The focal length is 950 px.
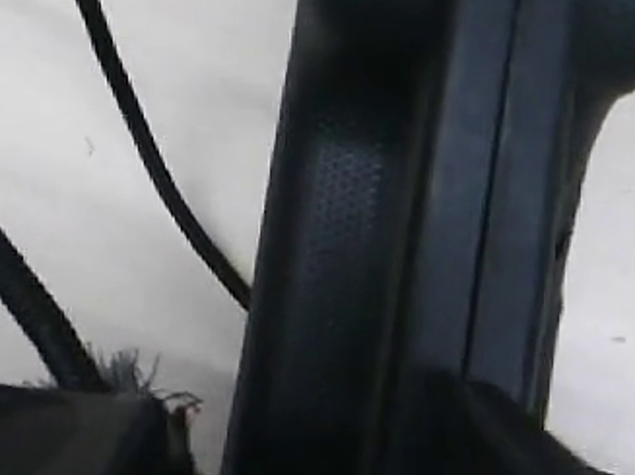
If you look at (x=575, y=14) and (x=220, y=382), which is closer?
(x=575, y=14)

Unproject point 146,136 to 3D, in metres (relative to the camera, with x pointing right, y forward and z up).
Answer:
(-0.066, 0.366, 0.039)

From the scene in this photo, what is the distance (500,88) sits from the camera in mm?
129

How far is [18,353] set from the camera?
0.360m

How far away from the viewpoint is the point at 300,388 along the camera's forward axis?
14.5 centimetres

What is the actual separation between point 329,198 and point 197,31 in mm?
236

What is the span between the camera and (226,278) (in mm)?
360

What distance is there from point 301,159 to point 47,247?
236 mm

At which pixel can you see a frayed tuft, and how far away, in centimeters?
[121, 373], 35.4 centimeters

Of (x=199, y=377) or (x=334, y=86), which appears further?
(x=199, y=377)

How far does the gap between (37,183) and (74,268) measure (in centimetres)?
3.6

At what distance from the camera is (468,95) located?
0.425 feet

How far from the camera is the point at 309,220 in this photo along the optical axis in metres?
0.149

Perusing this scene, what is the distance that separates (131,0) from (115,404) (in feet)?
0.943

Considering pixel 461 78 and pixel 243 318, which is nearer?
pixel 461 78

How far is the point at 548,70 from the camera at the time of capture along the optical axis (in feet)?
0.425

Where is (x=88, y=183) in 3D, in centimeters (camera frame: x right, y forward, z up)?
(-8.8, 36.5, 2.1)

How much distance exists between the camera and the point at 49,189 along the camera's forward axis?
14.37 inches
